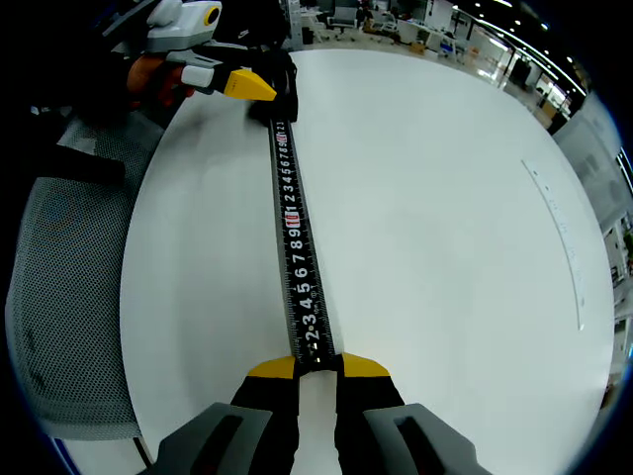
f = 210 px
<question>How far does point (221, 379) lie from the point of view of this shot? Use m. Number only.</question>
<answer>0.121</answer>
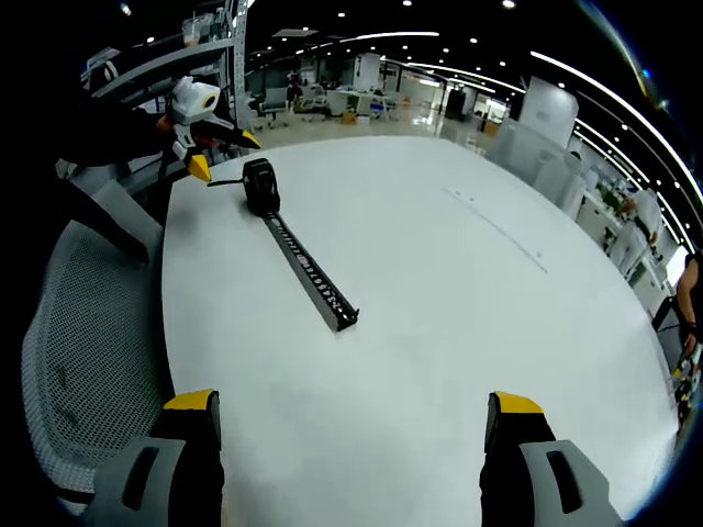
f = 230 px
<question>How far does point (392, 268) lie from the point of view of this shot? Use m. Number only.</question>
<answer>0.296</answer>
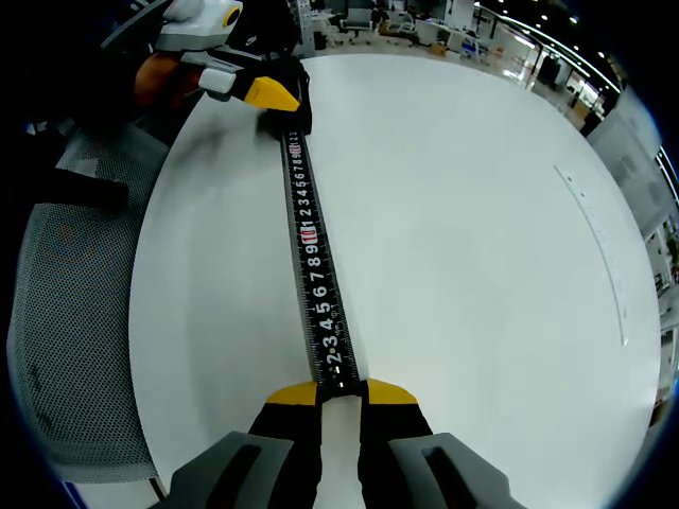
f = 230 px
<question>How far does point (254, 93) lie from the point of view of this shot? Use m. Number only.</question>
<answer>0.136</answer>
